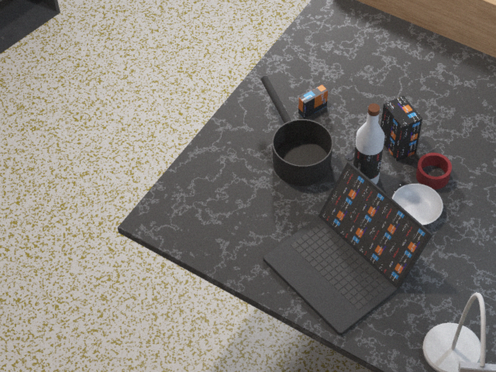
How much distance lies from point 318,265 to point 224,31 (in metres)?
2.040

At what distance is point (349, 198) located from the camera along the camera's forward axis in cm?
274.6

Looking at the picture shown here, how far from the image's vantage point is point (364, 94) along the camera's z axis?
3.104 metres

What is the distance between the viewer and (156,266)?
382.0 cm

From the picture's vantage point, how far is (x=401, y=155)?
2938 millimetres

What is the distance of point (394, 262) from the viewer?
267.8 centimetres

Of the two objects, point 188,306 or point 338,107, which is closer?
point 338,107

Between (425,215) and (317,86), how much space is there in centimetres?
55.9

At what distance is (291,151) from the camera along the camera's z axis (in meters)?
2.974

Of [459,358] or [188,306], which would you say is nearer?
[459,358]

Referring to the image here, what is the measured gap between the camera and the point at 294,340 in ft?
11.899

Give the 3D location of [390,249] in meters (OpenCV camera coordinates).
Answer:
(0.373, 0.165, 2.680)

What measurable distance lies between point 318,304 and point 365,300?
121mm

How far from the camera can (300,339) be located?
362.8 cm

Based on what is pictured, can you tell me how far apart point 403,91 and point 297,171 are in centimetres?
49.1

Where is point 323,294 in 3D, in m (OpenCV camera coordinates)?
(0.197, 0.282, 2.680)

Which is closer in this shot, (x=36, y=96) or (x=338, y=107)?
(x=338, y=107)

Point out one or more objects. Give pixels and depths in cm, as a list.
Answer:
- laptop [350, 252]: 275.4 cm
- bottle [370, 145]: 274.5 cm
